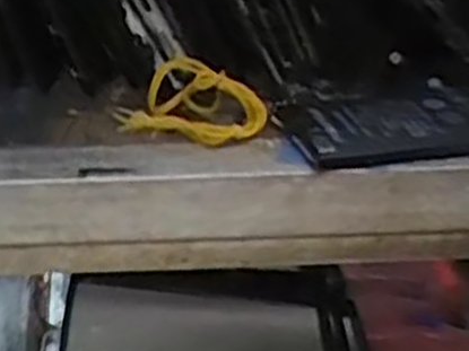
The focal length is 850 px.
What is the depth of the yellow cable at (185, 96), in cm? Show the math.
Edge pixels: (116, 108), (260, 132)
Physical size ≈ 5.3 cm
Size in the image = √((260 - 116)² + (132 - 108)²) = 146 px
Depth = focal length · physical size / size in the image = 850 · 5.3 / 146 = 30.9 cm
